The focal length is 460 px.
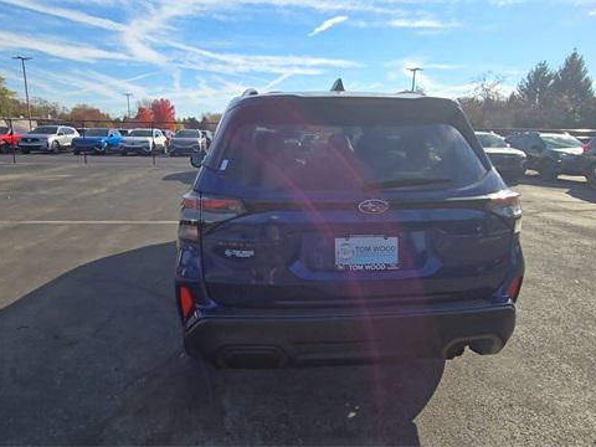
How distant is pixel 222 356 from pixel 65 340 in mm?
1845

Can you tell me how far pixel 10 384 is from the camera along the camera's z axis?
2921 millimetres

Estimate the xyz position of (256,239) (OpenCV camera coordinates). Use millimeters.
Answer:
(-211, 78, 2297)

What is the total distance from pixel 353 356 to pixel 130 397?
4.70 feet

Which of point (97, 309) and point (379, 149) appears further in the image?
point (97, 309)

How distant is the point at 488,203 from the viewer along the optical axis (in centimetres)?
252

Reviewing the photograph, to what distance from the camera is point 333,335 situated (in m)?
2.34

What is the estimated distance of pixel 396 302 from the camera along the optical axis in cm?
242

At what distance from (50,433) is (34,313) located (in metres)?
1.89

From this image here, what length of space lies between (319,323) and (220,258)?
23.8 inches

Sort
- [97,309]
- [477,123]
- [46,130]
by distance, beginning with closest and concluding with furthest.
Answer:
[97,309] < [46,130] < [477,123]

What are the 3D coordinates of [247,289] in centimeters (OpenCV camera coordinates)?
(-26, 34, 233)

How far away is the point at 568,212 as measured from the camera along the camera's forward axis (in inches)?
381

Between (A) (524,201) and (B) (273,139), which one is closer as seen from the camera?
(B) (273,139)

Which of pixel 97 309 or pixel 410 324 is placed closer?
pixel 410 324

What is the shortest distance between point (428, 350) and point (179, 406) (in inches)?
59.2

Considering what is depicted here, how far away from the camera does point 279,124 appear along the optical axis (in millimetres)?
2598

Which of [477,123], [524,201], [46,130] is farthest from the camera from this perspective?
[477,123]

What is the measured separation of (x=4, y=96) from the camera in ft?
252

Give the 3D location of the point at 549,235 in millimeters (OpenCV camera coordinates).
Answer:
(4013, 188, 7427)

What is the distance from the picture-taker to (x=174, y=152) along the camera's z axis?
2848 centimetres

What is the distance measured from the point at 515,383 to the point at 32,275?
16.0 ft

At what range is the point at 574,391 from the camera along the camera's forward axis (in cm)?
300
